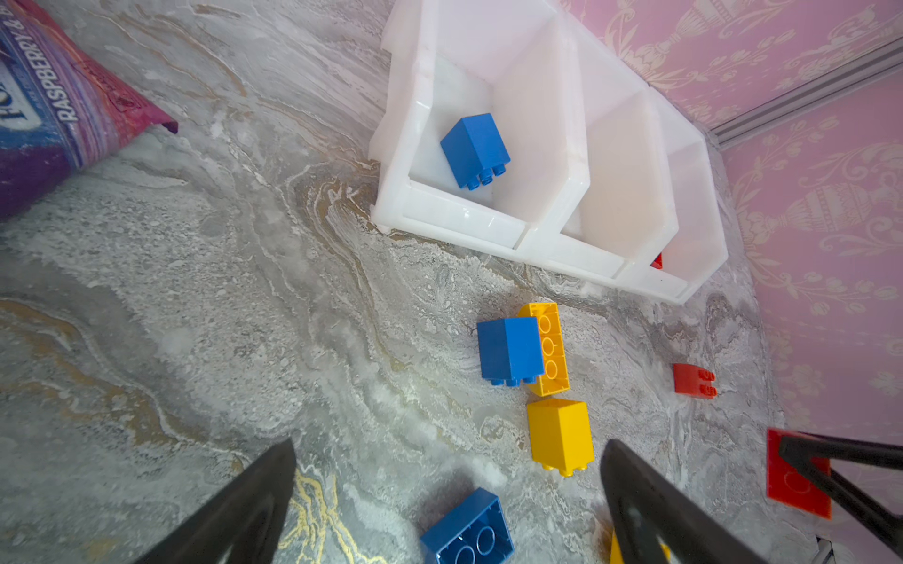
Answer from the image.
Q: Looking at this photo, what's the depth of the blue brick seen at (509, 337), in mm?
A: 213 millimetres
Q: How wide does the blue lego seen at (478, 157) measure, in mm?
A: 43 millimetres
Q: Looking at the picture, what's the actual width of the blue brick seen at (509, 337), in mm?
A: 43 millimetres
Q: For this image, determine the depth of the yellow cube seen at (556, 418). Give it in mm.
A: 225 millimetres
